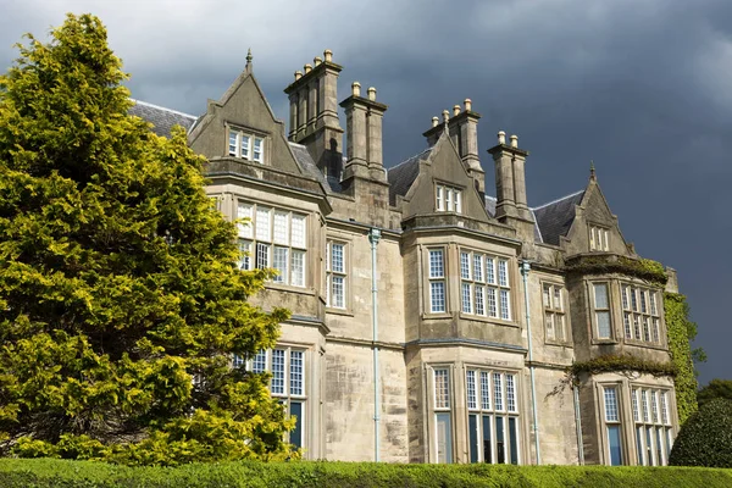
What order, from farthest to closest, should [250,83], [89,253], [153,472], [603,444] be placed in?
[603,444], [250,83], [89,253], [153,472]

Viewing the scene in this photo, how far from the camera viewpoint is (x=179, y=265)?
13.6 meters

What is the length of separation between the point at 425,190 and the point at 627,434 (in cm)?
1019

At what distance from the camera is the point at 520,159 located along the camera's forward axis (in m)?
28.5

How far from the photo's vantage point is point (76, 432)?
1247 centimetres

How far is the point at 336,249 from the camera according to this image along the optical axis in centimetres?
2256

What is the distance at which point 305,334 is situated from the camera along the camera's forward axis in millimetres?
19469

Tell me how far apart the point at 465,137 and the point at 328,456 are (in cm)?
1276

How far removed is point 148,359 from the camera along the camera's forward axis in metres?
13.3

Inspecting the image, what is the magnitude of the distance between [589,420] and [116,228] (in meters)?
18.1

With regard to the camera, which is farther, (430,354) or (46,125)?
(430,354)

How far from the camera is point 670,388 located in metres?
27.5

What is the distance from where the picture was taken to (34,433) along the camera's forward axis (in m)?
12.6

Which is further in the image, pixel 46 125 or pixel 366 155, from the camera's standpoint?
pixel 366 155

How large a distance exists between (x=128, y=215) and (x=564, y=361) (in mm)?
17526

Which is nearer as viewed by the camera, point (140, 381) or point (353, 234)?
point (140, 381)

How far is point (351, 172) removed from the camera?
23.6m

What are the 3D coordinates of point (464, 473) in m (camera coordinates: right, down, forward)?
(1.73, 4.05, 14.12)

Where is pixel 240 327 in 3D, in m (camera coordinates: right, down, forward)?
(-2.16, 1.45, 13.89)

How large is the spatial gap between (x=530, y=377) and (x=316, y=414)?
9.13 m

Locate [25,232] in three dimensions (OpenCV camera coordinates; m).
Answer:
(-5.30, -0.18, 12.48)

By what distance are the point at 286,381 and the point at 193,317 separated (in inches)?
225

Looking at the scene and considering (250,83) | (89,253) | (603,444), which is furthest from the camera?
(603,444)
